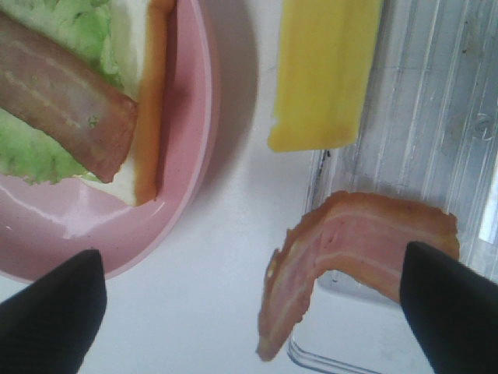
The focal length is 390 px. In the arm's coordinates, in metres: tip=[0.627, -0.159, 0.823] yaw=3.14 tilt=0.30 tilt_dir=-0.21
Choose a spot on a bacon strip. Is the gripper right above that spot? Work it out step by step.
Bacon strip: at (359, 234)
Spot straight below the gripper: (294, 186)
Offset right in the image: about 0.033 m
Offset up in the image: about -0.012 m
Image right, in the arm's axes = (cos(yaw), sin(yaw)) = (cos(3.14), sin(3.14)) = (-1.000, 0.002)
Image up, in the arm's axes = (-sin(yaw), cos(yaw)) = (-0.002, -1.000)
Move = offset right * image right + offset up * image up = 0.033 * (-1.000, 0.002) + (-0.012) * (-0.002, -1.000) = (-0.033, 0.012) m
New position = tip + move = (0.627, -0.159) + (-0.033, 0.012) = (0.594, -0.147) m
Length of the move = sqrt((-0.033)^2 + 0.012^2) = 0.035 m
Lined up (within 0.02 m)? 0.035 >= 0.02, so no
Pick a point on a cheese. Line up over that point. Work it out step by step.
Cheese: at (327, 35)
Spot straight below the gripper: (294, 186)
Offset right in the image: about 0.016 m
Offset up in the image: about 0.070 m
Image right, in the arm's axes = (cos(yaw), sin(yaw)) = (cos(3.14), sin(3.14)) = (-1.000, 0.002)
Image up, in the arm's axes = (-sin(yaw), cos(yaw)) = (-0.002, -1.000)
Move = offset right * image right + offset up * image up = 0.016 * (-1.000, 0.002) + 0.070 * (-0.002, -1.000) = (-0.016, -0.070) m
New position = tip + move = (0.627, -0.159) + (-0.016, -0.070) = (0.611, -0.229) m
Length of the move = sqrt((-0.016)^2 + (-0.070)^2) = 0.072 m
Lined up before the move (within 0.02 m)? 0.072 >= 0.02, so no
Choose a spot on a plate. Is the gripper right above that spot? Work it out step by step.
Plate: at (49, 222)
Spot straight below the gripper: (294, 186)
Offset right in the image: about -0.144 m
Offset up in the image: about -0.033 m
Image right, in the arm's axes = (cos(yaw), sin(yaw)) = (cos(3.14), sin(3.14)) = (-1.000, 0.002)
Image up, in the arm's axes = (-sin(yaw), cos(yaw)) = (-0.002, -1.000)
Move = offset right * image right + offset up * image up = -0.144 * (-1.000, 0.002) + (-0.033) * (-0.002, -1.000) = (0.144, 0.033) m
New position = tip + move = (0.627, -0.159) + (0.144, 0.033) = (0.771, -0.126) m
Length of the move = sqrt(0.144^2 + 0.033^2) = 0.148 m
Lined up (within 0.02 m)? 0.148 >= 0.02, so no
